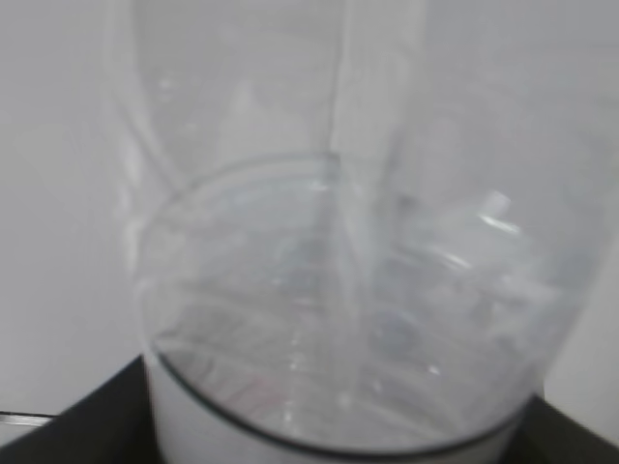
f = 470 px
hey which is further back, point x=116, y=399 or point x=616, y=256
point x=616, y=256

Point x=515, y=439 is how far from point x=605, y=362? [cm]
22.4 cm

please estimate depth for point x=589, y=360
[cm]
26.6 cm

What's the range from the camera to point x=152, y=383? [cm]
8.6 cm

